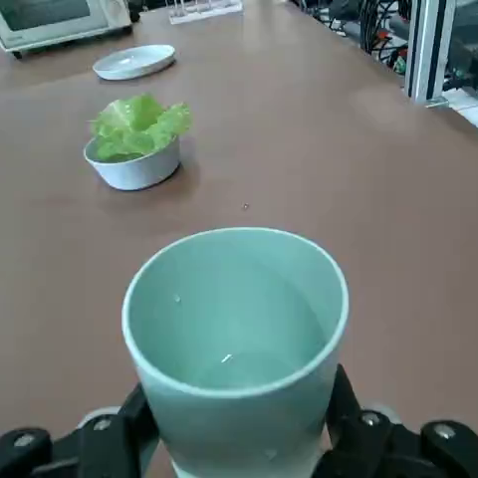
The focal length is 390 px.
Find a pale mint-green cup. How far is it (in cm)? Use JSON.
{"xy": [236, 313], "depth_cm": 16.2}
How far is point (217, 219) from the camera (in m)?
0.413
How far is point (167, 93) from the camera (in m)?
0.713
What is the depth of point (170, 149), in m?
0.462
